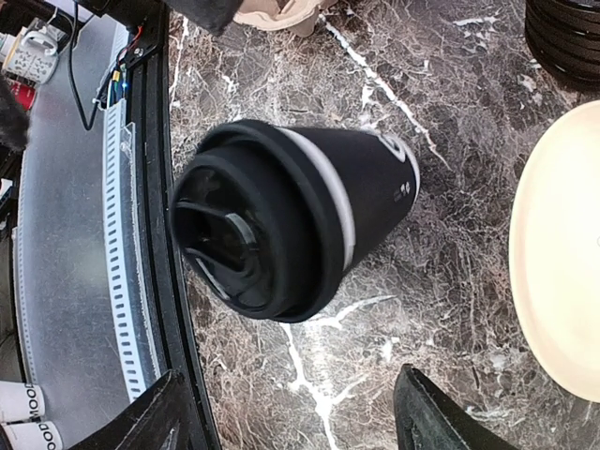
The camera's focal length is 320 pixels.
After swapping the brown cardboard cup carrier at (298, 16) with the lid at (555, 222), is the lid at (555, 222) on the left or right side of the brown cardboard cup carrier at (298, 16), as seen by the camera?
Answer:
left
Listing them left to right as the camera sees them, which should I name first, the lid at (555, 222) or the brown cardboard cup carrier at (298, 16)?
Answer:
the brown cardboard cup carrier
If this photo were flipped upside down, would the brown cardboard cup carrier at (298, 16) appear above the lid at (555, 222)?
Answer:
no
